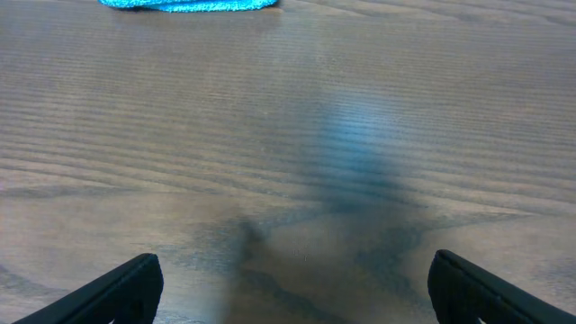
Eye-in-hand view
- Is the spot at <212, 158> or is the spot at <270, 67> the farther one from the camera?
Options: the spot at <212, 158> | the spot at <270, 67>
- the spot at <270, 67>
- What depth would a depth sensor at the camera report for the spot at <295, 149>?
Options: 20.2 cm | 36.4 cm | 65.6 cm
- 20.2 cm
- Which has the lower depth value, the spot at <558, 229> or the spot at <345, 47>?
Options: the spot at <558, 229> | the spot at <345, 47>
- the spot at <558, 229>
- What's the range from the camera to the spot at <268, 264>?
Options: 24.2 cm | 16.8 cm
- 16.8 cm
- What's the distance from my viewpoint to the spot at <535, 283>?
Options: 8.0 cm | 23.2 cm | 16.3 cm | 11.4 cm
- 16.3 cm
